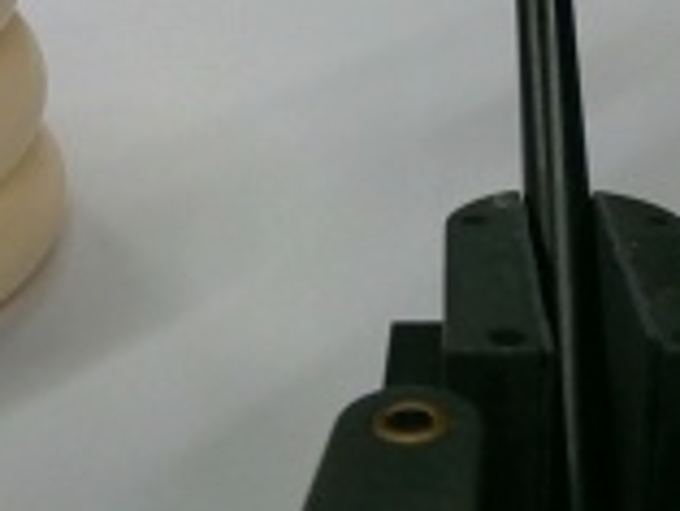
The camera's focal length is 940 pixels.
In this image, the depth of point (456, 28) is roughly 0.376 m.
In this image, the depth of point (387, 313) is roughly 0.258 m.
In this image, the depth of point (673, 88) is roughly 0.351 m.
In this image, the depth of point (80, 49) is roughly 0.349 m.
